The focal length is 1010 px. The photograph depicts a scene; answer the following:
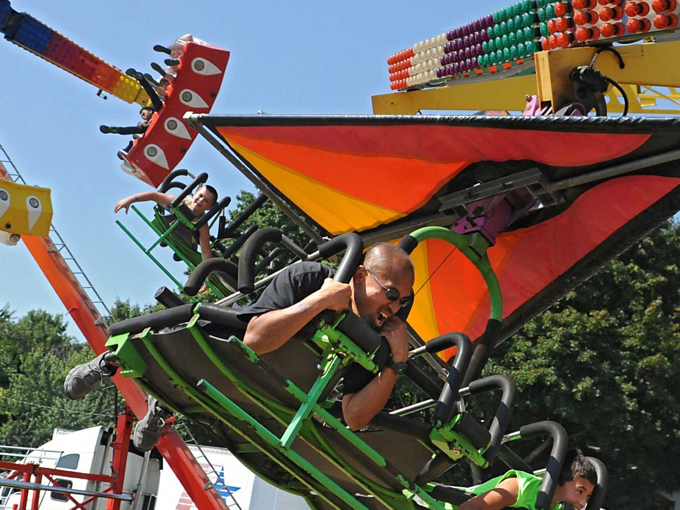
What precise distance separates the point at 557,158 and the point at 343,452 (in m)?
2.65

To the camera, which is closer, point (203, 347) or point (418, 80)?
point (203, 347)

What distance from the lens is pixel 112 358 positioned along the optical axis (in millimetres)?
5642

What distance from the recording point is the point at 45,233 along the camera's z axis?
1129cm

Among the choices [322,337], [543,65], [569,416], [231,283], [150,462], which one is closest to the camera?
[322,337]

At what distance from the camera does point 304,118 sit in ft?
25.9

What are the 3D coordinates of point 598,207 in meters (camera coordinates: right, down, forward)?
(1.93, -0.35, 7.54)

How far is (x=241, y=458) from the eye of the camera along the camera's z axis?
23.2 feet

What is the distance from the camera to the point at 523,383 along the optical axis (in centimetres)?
2494

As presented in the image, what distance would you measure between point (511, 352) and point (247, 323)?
2097 centimetres

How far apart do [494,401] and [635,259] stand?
5937mm

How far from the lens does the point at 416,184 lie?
313 inches

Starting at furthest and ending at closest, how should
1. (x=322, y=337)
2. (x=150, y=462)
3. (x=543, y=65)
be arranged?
(x=150, y=462), (x=543, y=65), (x=322, y=337)

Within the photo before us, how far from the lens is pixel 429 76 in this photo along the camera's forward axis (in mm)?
11824

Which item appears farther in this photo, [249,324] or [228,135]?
[228,135]

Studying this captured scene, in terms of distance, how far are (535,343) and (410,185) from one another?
18545mm

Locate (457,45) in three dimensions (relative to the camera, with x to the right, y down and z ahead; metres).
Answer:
(1.30, -2.33, 11.21)

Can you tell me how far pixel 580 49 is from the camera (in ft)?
28.8

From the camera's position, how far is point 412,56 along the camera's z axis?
12169 millimetres

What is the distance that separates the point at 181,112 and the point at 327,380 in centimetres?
719

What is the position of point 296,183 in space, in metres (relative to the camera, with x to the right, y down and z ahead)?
(-0.37, -0.61, 8.69)

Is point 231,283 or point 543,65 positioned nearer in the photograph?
point 231,283

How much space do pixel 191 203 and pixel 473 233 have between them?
9.80 ft
